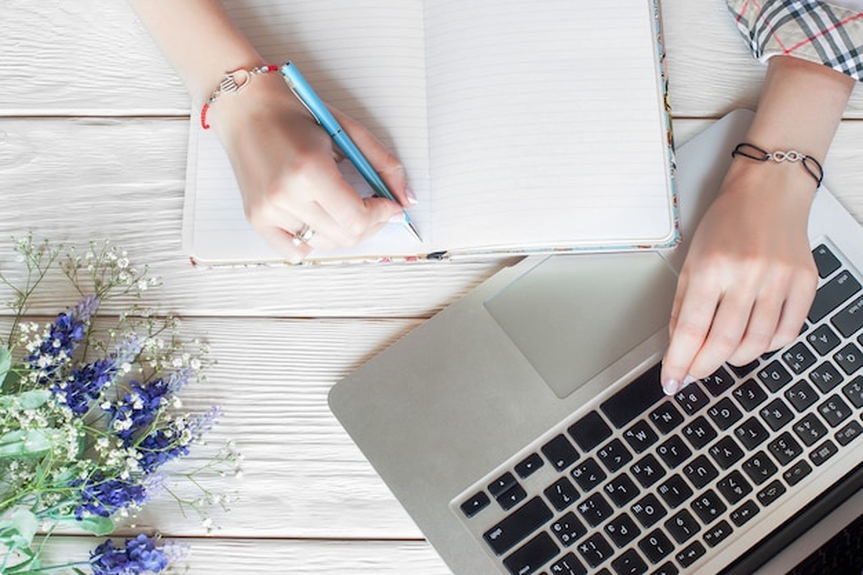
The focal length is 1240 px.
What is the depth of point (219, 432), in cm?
76.3
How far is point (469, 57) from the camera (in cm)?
75.0
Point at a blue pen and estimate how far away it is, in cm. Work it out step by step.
Pixel: (338, 135)
Edges: (284, 65), (421, 240)
Size in pixels = sqrt((421 - 284)**2 + (240 - 65)**2) = 222 px
True size ~ 12.7 cm
Distance from the camera = focal length * true size / size in pixels = 1240 * 12.7 / 222 = 70.9 cm
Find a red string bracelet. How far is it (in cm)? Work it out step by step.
Pixel: (233, 86)
Edges: (201, 111), (270, 64)
Size in pixels = sqrt((270 - 201)**2 + (111 - 64)**2) = 83 px
True size ~ 5.0 cm
Distance from the camera = focal length * true size / size in pixels = 1240 * 5.0 / 83 = 74.7 cm
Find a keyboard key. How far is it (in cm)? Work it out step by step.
Pixel: (519, 526)
Edges: (488, 545), (547, 506)
Size in pixels = sqrt((547 - 488)**2 + (545 - 506)**2) = 71 px
True size ~ 4.1 cm
Distance from the camera = focal length * true size / size in pixels = 1240 * 4.1 / 71 = 71.6 cm
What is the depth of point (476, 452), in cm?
73.2
